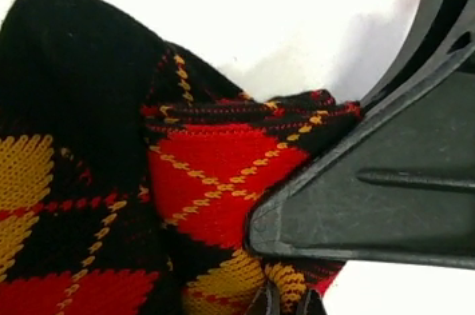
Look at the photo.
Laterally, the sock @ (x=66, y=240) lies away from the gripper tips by 6 cm to the left.
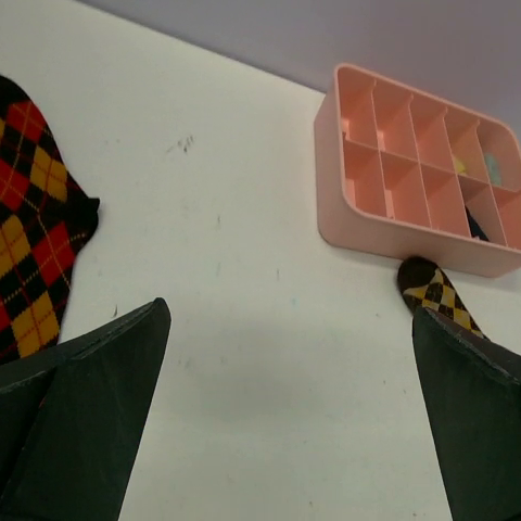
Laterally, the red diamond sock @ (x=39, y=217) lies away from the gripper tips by 23 cm to the left.
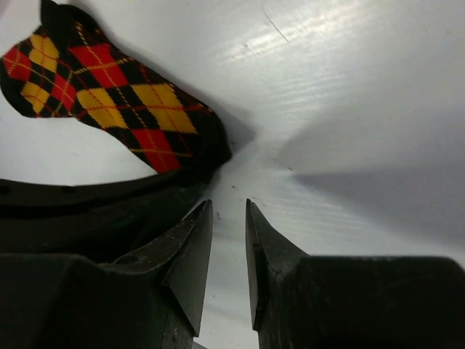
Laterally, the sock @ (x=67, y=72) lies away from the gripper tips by 14 cm to the left.
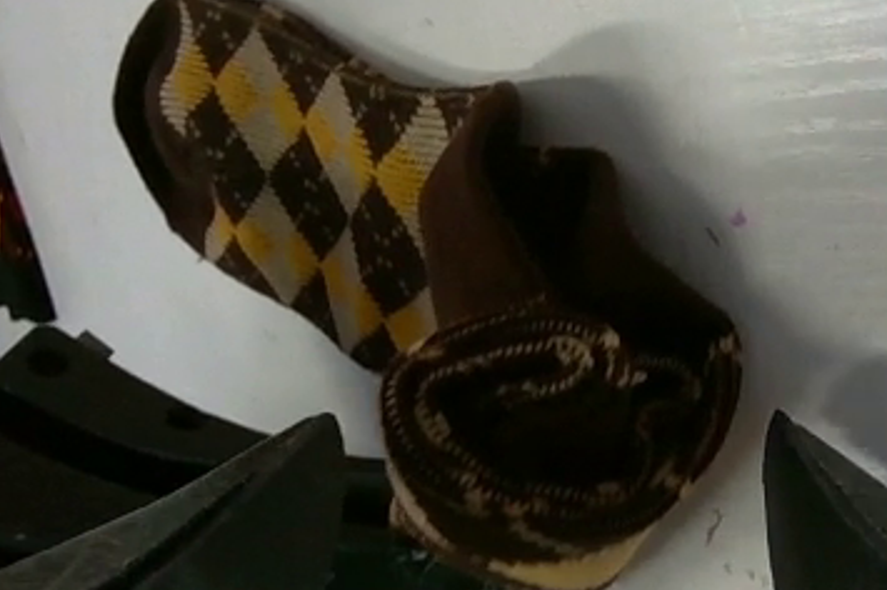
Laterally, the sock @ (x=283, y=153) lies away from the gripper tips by 7 cm to the left.
